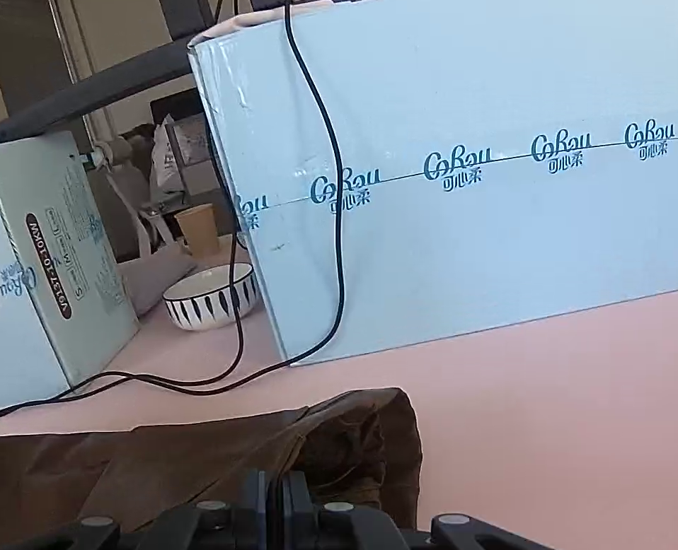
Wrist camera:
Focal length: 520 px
- please estimate depth for pixel column 659, row 1
- 13.3 in.
- The striped white bowl at column 209, row 296 vs pixel column 100, row 34, which is nearer the lens?
- The striped white bowl at column 209, row 296.
- Is pixel column 516, row 8 further away from the camera than pixel column 90, row 139? True or false?
- False.
- I wonder if pixel column 297, row 344 is further away from the camera than pixel column 400, row 102. True or false?
- True.
- How far does the camera sit from pixel column 125, row 83?
- 18.4 in.
- How far is pixel column 659, row 1 from the striped white bowl at column 209, row 296?
- 20.7 in.
